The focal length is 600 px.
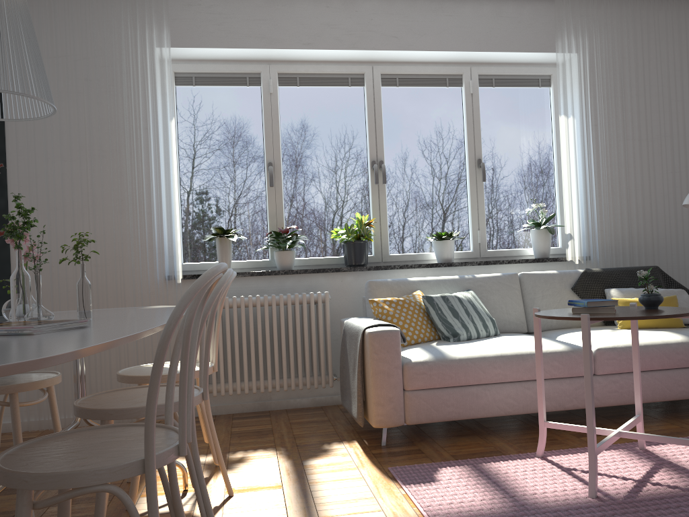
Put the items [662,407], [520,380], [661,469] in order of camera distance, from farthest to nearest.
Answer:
[662,407] → [520,380] → [661,469]

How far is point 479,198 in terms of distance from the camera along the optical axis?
4.52 meters

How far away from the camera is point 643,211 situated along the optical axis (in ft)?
14.4

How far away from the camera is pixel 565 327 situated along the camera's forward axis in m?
3.93

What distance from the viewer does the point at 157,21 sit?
3.86 metres

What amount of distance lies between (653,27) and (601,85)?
2.04 feet

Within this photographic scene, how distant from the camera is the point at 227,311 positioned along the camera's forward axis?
3.77 meters

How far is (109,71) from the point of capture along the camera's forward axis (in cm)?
381

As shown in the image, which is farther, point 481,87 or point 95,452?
point 481,87

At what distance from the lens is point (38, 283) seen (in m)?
1.85

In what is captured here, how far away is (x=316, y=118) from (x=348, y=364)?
190cm

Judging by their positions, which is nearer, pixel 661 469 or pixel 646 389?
pixel 661 469

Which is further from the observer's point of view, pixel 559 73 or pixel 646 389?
pixel 559 73

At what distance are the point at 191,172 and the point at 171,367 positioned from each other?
9.49 feet

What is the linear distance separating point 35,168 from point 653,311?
353 centimetres

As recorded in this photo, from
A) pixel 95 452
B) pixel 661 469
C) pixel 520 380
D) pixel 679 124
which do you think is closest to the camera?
pixel 95 452

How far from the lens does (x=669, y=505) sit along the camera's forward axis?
2102mm

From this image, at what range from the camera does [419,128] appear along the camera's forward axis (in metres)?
4.49

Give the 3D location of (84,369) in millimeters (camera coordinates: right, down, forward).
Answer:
(-1036, 399, 2376)

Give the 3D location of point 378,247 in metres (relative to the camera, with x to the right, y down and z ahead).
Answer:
(0.25, -0.16, 4.38)

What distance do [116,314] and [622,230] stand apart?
143 inches

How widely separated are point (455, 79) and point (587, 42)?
0.98m

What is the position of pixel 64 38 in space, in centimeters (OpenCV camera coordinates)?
(-178, -147, 379)
